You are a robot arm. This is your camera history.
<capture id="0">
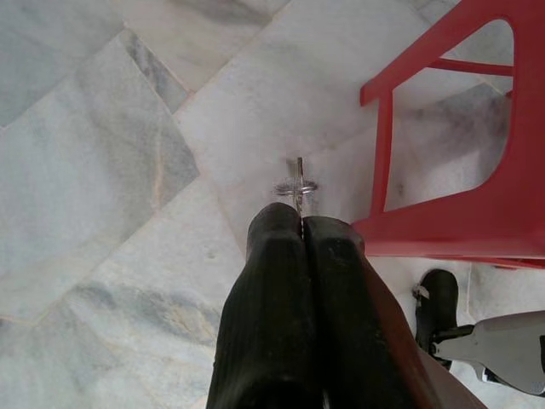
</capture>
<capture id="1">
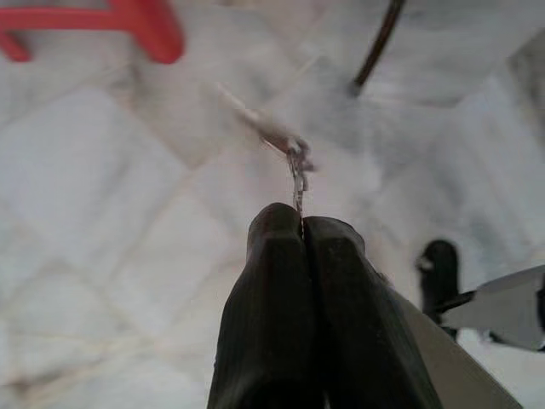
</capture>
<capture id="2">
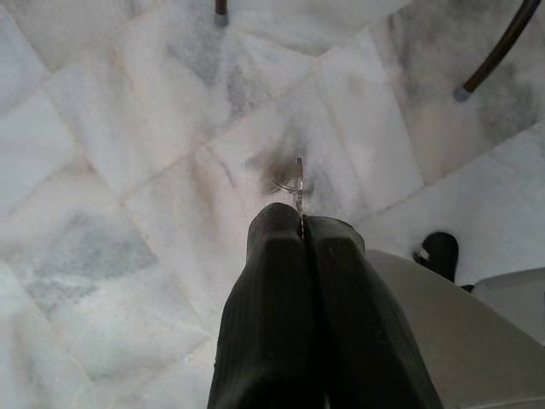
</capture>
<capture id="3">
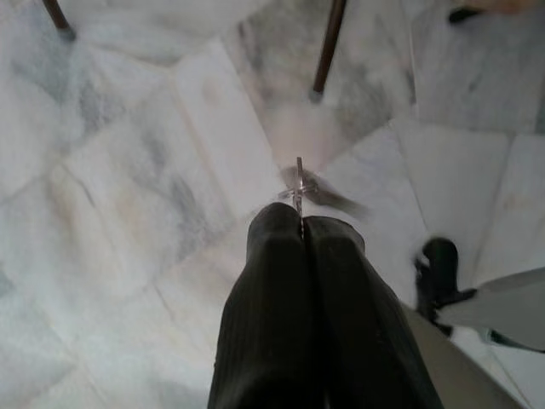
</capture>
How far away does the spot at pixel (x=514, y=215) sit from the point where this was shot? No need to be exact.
66 cm
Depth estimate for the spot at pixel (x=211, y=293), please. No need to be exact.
64 cm
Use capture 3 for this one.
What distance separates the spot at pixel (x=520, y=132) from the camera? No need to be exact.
66 cm
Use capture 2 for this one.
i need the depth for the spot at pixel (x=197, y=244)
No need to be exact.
66 cm
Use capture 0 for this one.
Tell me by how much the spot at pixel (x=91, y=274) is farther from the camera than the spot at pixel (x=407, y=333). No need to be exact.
58 cm
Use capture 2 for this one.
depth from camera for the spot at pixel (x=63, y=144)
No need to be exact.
66 cm
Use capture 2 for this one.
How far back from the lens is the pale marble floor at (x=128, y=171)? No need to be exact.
66 cm
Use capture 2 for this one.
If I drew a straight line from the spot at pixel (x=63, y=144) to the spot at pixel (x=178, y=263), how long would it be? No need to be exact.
32 cm
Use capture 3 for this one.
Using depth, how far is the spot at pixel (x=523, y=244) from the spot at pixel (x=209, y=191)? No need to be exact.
61 cm
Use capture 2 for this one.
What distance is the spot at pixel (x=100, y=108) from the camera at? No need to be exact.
65 cm
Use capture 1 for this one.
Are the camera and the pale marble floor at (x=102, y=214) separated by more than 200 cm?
No
